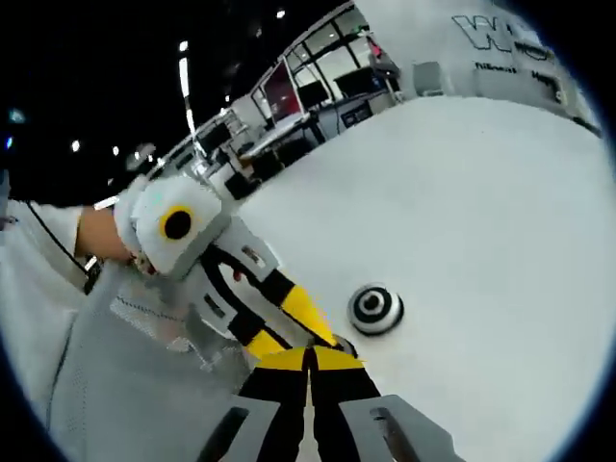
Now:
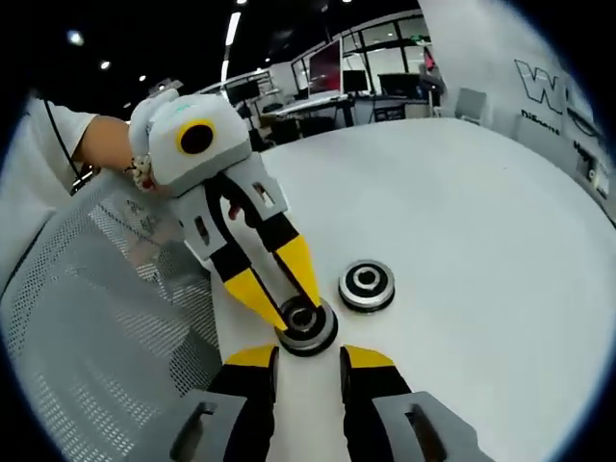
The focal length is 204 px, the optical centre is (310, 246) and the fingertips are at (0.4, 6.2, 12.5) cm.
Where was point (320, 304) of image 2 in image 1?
[335, 341]
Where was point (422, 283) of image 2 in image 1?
[427, 292]
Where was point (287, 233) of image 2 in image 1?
[285, 287]
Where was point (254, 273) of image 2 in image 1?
[269, 331]
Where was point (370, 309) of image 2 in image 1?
[383, 331]
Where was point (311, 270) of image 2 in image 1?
[316, 314]
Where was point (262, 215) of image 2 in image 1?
[258, 276]
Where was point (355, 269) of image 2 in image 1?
[360, 297]
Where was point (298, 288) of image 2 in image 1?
[310, 332]
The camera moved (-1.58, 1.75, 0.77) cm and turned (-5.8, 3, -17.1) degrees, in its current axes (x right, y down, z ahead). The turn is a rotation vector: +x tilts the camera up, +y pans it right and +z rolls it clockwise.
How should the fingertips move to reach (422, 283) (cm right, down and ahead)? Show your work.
Same point in image 1: (427, 292)
Lens distortion: large, but it has little effect on this depth
Without the rotation = (427, 292) rotated by (5.8, -3, 17.1) degrees = (396, 299)
Parallax in x = 396 - 422 = -26 px
Pixels from centre = 396 - 310 = 86 px
Depth = (focal length * move right - pixels from centre * move ahead) / parallax = (204 * (-1.58) - 86 * 0.77) / (-26) = (-322.32 - 66.22) / (-26) = -388.54 / (-26) = 14.9 cm
Right of the camera ~ 9.3 cm
Down from the camera ~ 3.1 cm
From the fingertips = (right, down, depth) - fingertips = (9.3, 3.1, 14.9) - (0.4, 6.2, 12.5) = (8.9, -3.1, 2.4) cm
Between the fingers? no
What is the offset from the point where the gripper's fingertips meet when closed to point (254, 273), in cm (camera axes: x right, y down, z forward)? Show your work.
Same point in image 1: (269, 331)
Lens distortion: too large to triangulate
Estimated depth ~ 13.1 cm
Right of the camera = (x - centre x) * depth / focal length = (254 - 310) * 13.1 / 204 = -3.6 cm
Down from the camera = (y - centre y) * depth / focal length = (273 - 246) * 13.1 / 204 = 1.7 cm
From the fingertips = (right, down, depth) - fingertips = (-3.6, 1.7, 13.1) - (0.4, 6.2, 12.5) = (-4.0, -4.5, 0.6) cm
Between the fingers? no
